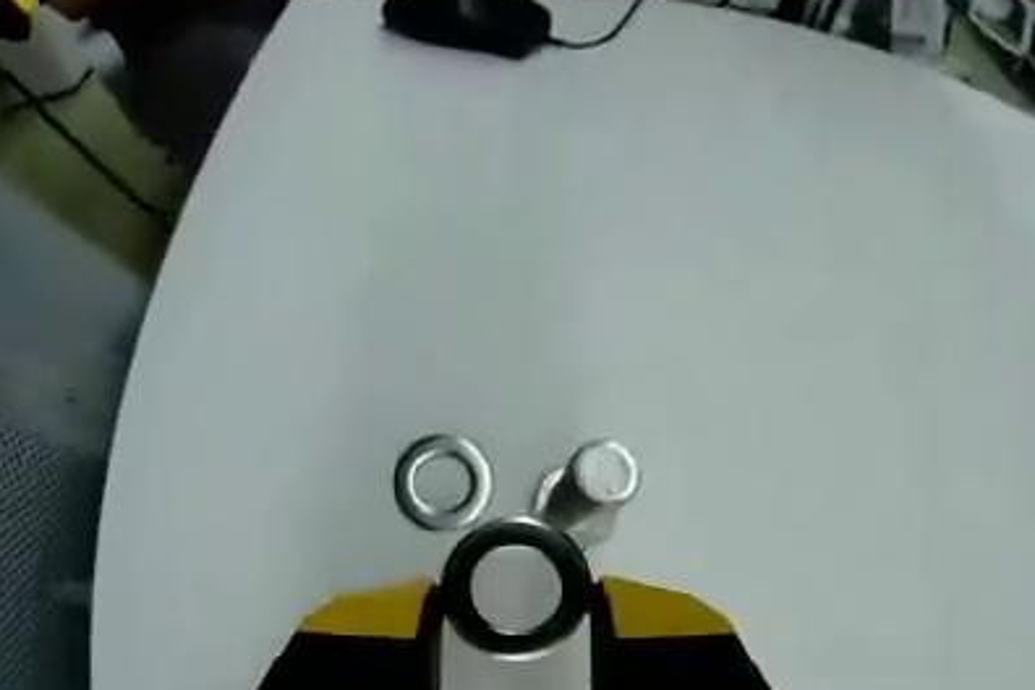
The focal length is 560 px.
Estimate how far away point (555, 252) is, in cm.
25.0
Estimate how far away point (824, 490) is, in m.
0.201
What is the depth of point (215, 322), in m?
0.234
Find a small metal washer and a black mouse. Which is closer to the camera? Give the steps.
Small metal washer: pixel (432, 448), depth: about 20.9 cm
Black mouse: pixel (443, 9), depth: about 29.9 cm
Comparison: 20.9 < 29.9
Closer to the camera: small metal washer
